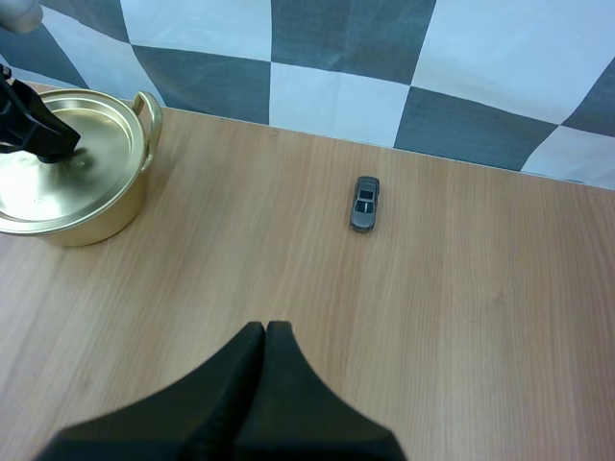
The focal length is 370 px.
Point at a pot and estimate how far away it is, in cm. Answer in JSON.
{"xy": [72, 212], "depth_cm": 32.9}
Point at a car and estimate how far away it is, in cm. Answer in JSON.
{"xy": [364, 202], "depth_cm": 39.9}
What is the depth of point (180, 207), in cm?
41.2
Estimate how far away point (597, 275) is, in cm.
39.5
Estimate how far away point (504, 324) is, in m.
0.37
